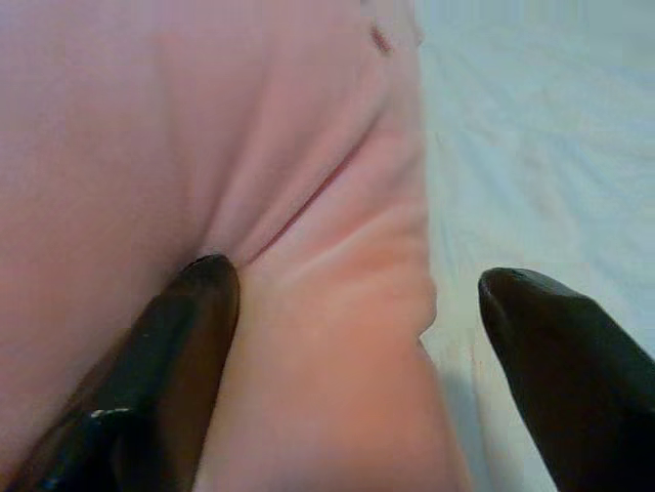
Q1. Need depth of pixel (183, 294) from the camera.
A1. about 75 mm

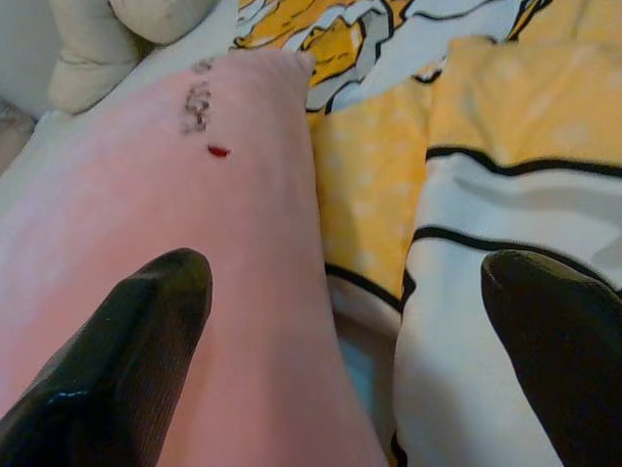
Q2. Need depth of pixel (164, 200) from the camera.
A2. about 178 mm

